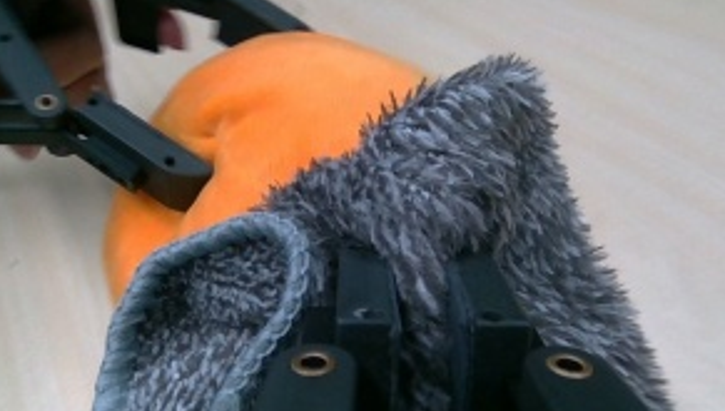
Relative to the camera, is the surface at x=297, y=409 farther off than the ball at x=265, y=98? True or false?
Answer: False
Please tell me the depth of the cloth at x=452, y=173 as seen from the camera. (in millimetres) Answer in a sentence.
Answer: The depth is 95 millimetres.
Judging by depth only, is the surface at x=302, y=367 nearer to the viewer than the surface at x=280, y=193? True or false?
Answer: True
Which has the larger distance to the camera, the surface at x=342, y=349 or the surface at x=467, y=143? Answer in a sentence.
Answer: The surface at x=467, y=143 is more distant.
